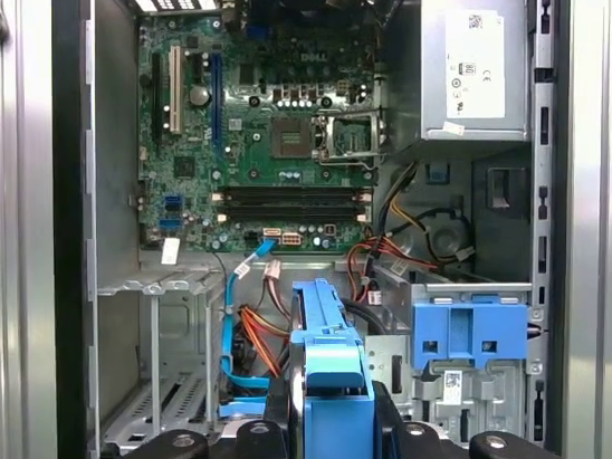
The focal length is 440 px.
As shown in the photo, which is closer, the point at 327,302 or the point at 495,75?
the point at 327,302

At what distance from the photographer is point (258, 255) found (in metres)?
0.410

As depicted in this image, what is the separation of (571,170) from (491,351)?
0.470ft

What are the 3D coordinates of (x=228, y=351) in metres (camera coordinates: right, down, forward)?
(-0.070, 0.110, 0.397)

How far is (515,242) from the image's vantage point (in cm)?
35.4

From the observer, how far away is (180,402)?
0.396 meters

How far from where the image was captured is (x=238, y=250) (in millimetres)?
462

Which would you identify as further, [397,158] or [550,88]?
[397,158]

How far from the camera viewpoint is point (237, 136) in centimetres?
45.7

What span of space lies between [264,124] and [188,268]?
16.8cm

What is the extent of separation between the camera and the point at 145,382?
0.464 m

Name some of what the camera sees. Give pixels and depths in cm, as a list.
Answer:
- disk (330, 372): 13.0 cm

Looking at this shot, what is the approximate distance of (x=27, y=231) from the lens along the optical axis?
47.2 cm

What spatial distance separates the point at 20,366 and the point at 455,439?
0.449 metres

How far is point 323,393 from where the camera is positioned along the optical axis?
0.438 feet

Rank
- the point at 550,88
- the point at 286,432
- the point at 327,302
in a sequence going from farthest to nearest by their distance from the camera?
the point at 550,88, the point at 327,302, the point at 286,432

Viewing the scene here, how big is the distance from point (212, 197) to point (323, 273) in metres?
0.137

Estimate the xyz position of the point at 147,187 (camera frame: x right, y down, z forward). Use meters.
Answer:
(-0.163, -0.044, 0.452)
